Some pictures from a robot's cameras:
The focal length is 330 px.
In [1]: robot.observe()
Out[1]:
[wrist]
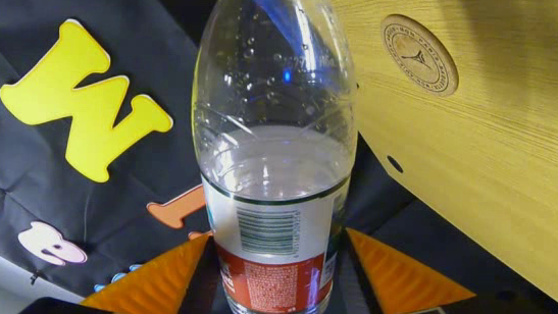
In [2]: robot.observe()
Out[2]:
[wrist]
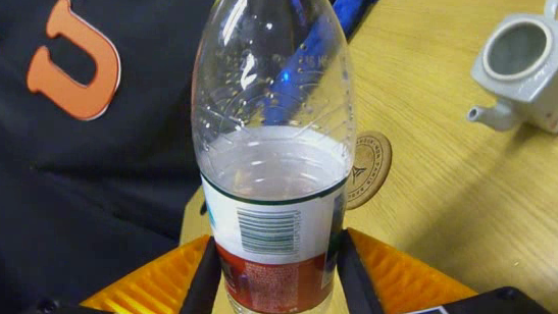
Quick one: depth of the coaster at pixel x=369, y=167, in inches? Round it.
11

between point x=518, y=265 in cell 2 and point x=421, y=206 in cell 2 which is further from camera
point x=421, y=206 in cell 2

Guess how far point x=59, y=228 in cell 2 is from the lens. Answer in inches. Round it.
28

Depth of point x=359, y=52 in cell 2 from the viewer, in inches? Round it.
16

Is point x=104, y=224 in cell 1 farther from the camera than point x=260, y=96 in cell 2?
yes

